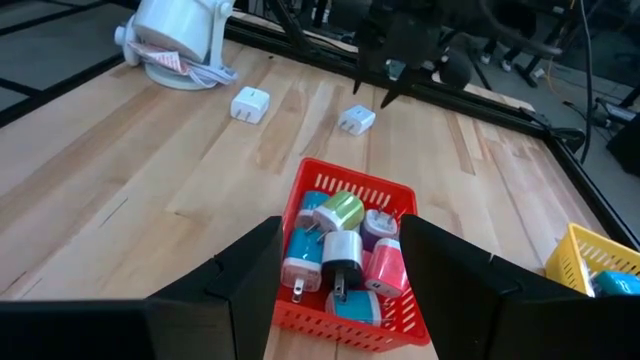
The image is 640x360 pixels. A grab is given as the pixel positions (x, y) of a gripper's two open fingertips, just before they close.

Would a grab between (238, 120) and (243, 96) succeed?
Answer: Yes

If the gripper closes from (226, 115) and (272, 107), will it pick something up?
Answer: Yes

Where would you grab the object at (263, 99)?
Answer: [[215, 108], [281, 112]]

